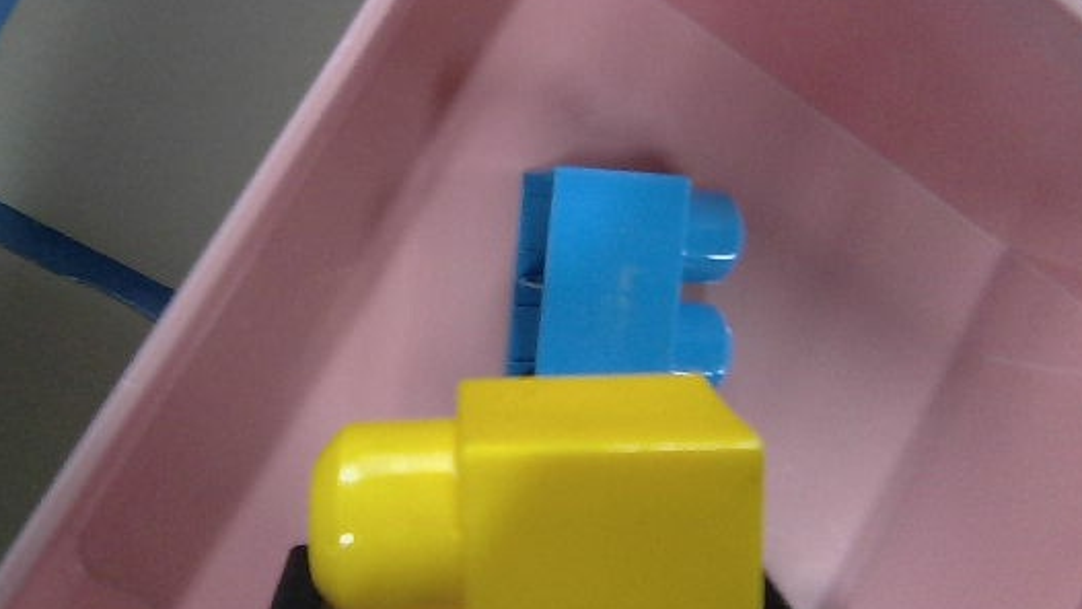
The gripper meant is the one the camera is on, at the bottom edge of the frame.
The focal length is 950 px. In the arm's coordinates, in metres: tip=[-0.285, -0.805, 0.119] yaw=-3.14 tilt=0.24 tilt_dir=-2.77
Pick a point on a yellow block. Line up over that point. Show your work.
Yellow block: at (587, 560)
Spot straight below the gripper: (531, 584)
Error right in the picture ≈ -0.005 m, after correcting for the viewing angle (in raw pixels, the point is right of the landing spot)
Error up in the picture ≈ 0.019 m
Picture right, in the arm's axes = (cos(yaw), sin(yaw)) = (cos(-3.14), sin(-3.14)) = (-1.000, -0.002)
Picture up, in the arm's axes = (-sin(yaw), cos(yaw)) = (0.002, -1.000)
Move = error right * picture right + error up * picture up = -0.005 * (-1.000, -0.002) + 0.019 * (0.002, -1.000) = (0.005, -0.019) m
Target = tip + move = (-0.285, -0.805) + (0.005, -0.019) = (-0.280, -0.824) m
Length of the move = sqrt(0.005^2 + (-0.019)^2) = 0.01965 m
Lined up to begin with (within 0.02 m)? 0.01965 < 0.02, so yes
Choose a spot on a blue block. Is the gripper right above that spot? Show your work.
Blue block: at (618, 268)
Spot straight below the gripper: (531, 584)
Error right in the picture ≈ 0.048 m
Error up in the picture ≈ 0.048 m
Picture right, in the arm's axes = (cos(yaw), sin(yaw)) = (cos(-3.14), sin(-3.14)) = (-1.000, -0.002)
Picture up, in the arm's axes = (-sin(yaw), cos(yaw)) = (0.002, -1.000)
Move = error right * picture right + error up * picture up = 0.048 * (-1.000, -0.002) + 0.048 * (0.002, -1.000) = (-0.048, -0.048) m
Target = tip + move = (-0.285, -0.805) + (-0.048, -0.048) = (-0.333, -0.853) m
Length of the move = sqrt((-0.048)^2 + (-0.048)^2) = 0.068 m
Lined up (within 0.02 m)? 0.068 >= 0.02, so no
